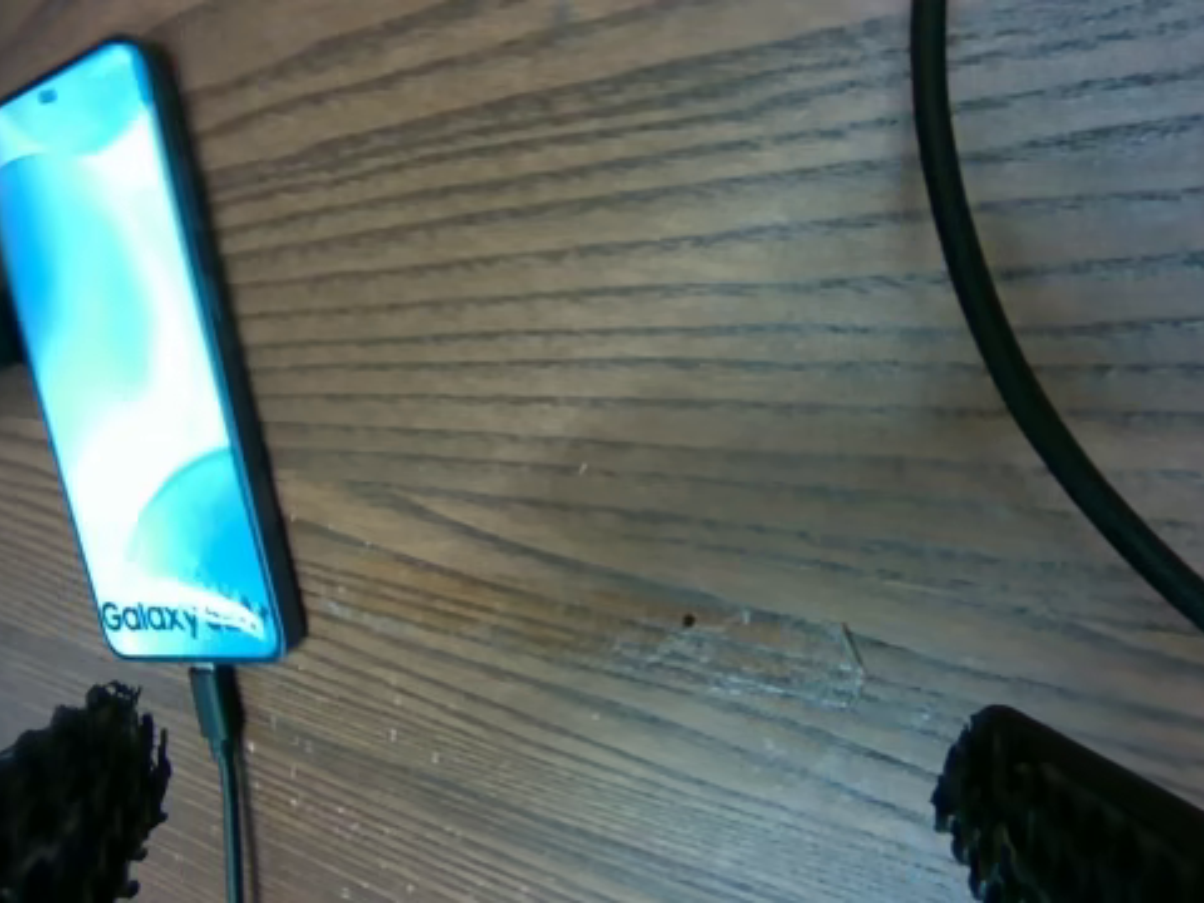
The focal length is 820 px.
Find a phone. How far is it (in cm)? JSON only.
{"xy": [91, 186], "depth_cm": 19.8}
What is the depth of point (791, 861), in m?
0.167
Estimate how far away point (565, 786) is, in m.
0.188
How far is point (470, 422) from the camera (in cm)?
17.9
